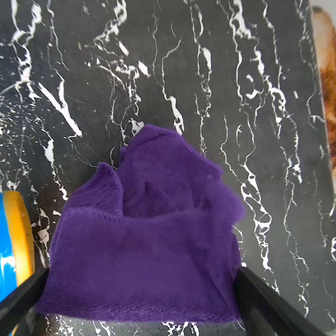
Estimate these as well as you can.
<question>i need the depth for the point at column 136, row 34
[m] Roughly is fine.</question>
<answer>Roughly 0.24 m from the viewpoint.</answer>
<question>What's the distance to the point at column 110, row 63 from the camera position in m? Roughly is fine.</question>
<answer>Maybe 0.24 m.</answer>
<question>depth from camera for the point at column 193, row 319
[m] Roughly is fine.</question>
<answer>The point at column 193, row 319 sits about 0.09 m away.</answer>
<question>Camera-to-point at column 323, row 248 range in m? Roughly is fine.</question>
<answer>That's 0.32 m.</answer>
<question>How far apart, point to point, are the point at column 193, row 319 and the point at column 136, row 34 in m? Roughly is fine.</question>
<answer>The distance is about 0.28 m.</answer>
